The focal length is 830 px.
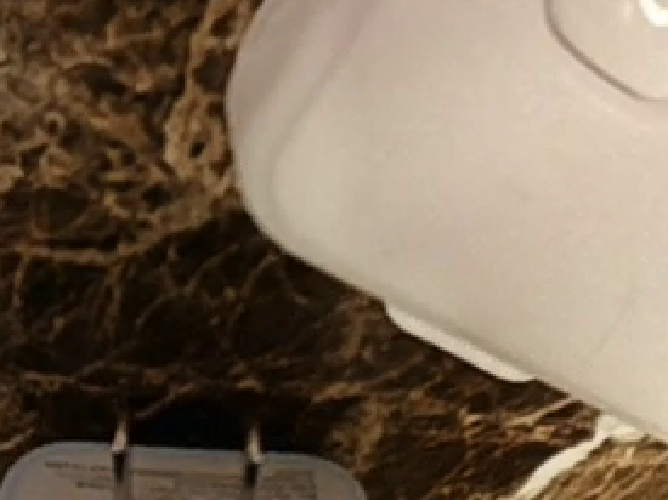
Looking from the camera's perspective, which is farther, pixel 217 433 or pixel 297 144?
pixel 217 433

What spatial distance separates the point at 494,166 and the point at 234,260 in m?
0.043

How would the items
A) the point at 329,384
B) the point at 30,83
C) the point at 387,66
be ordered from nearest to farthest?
the point at 387,66, the point at 30,83, the point at 329,384

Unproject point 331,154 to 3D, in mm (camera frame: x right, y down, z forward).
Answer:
(0, -6, 56)

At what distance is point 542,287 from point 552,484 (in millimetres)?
65

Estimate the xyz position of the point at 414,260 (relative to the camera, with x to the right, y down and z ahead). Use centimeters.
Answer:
(0.6, 0.1, 6.0)

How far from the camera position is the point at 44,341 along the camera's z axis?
0.314 ft

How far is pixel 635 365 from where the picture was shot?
6.8 centimetres

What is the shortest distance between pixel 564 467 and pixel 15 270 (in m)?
0.080

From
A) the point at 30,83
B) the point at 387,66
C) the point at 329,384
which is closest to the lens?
the point at 387,66

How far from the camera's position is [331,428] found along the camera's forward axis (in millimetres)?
107

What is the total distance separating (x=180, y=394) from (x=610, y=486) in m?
0.066

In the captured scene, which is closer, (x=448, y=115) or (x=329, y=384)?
(x=448, y=115)

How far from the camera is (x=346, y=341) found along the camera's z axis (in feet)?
0.329

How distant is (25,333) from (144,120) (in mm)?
31

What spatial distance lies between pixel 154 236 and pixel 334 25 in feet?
0.147

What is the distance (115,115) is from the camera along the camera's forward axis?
8.3cm

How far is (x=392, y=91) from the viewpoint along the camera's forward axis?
54 millimetres

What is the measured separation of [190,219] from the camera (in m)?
0.090

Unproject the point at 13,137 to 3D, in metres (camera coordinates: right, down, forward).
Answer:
(-0.034, -0.012, 0.083)

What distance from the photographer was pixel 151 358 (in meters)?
0.098

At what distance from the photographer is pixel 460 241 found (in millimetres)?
60
